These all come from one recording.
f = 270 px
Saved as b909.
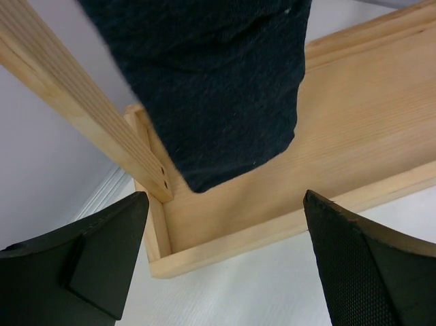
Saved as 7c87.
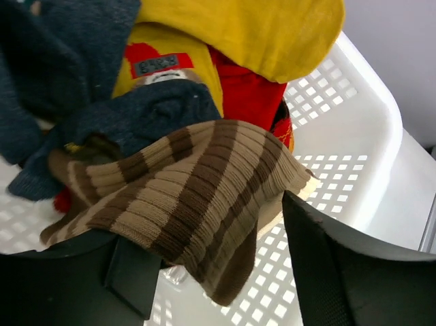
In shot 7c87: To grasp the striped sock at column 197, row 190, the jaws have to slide left.
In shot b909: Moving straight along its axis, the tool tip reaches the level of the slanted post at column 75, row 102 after 5.9 centimeters.
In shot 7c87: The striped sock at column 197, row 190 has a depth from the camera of 10.7 centimeters.
